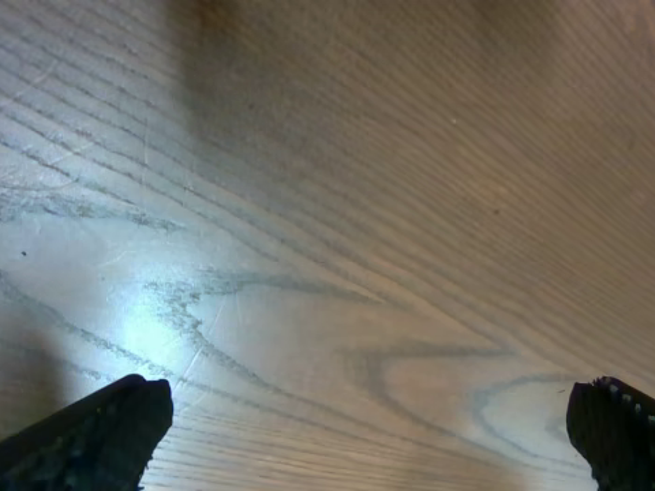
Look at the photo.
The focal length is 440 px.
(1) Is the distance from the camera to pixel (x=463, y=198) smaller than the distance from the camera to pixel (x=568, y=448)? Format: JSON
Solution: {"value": true}
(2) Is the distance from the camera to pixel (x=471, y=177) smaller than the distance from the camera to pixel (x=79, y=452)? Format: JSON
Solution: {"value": false}
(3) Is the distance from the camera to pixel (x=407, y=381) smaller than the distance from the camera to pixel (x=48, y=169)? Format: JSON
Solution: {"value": false}
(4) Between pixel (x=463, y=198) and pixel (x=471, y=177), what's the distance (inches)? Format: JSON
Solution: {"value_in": 0.4}
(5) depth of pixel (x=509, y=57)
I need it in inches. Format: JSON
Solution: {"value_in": 7.7}
